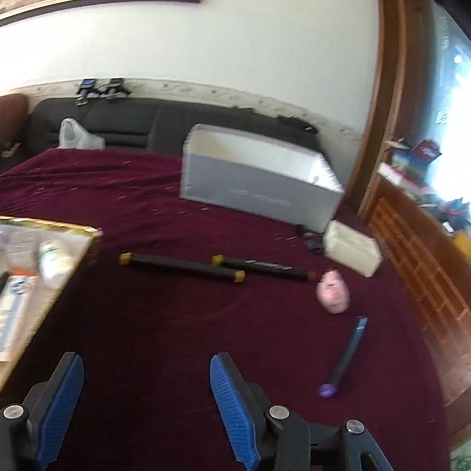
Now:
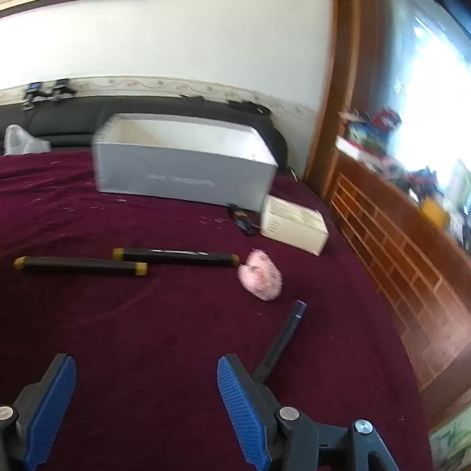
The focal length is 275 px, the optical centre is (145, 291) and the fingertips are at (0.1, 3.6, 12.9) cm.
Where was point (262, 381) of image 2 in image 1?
[339, 381]
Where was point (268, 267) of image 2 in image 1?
[341, 286]
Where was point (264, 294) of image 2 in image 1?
[336, 309]
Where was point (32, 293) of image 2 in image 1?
[136, 289]
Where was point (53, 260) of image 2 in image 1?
[157, 259]
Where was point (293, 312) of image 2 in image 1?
[355, 326]
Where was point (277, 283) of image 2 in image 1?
[347, 300]
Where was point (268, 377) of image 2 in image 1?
[342, 379]
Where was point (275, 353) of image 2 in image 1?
[344, 361]
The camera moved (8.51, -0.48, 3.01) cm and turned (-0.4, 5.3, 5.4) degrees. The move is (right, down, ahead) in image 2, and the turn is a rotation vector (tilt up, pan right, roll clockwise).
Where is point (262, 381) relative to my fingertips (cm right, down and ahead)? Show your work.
In image 1: (339, 381)
Lens distortion: too large to triangulate
Depth by eye ≈ 20.2 cm
Right of the camera ≈ 9.6 cm
Down from the camera ≈ 7.4 cm
From the fingertips = (right, down, depth) − fingertips = (9.6, 7.4, 20.2) − (0.1, 3.6, 12.9) = (9.5, 3.8, 7.3) cm
Would the fingertips close on that exact spot? no
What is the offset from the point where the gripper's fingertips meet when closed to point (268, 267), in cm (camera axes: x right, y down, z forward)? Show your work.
In image 1: (341, 286)
Lens distortion: too large to triangulate
Depth by eye ≈ 27.6 cm
Right of the camera ≈ 13.4 cm
Down from the camera ≈ -2.5 cm
From the fingertips = (right, down, depth) − fingertips = (13.4, -2.5, 27.6) − (0.1, 3.6, 12.9) = (13.3, -6.1, 14.7) cm
Would the fingertips close on that exact spot? no
